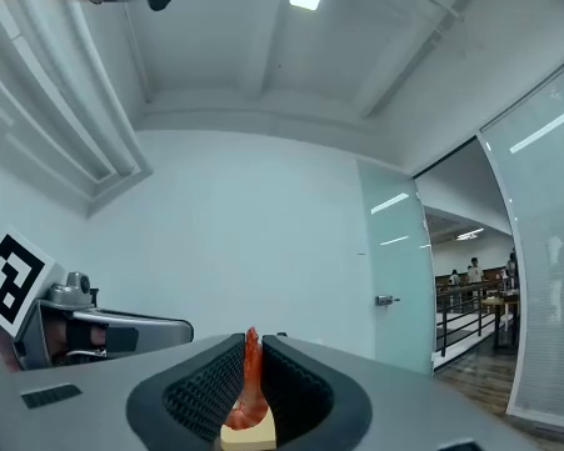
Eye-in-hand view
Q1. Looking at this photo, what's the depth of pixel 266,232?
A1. 55.9 inches

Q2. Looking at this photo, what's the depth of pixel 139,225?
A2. 46.2 inches

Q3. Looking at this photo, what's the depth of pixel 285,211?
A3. 59.7 inches

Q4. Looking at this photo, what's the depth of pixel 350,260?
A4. 60.7 inches

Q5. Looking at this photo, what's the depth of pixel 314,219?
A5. 61.7 inches

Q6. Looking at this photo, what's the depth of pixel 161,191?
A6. 51.1 inches

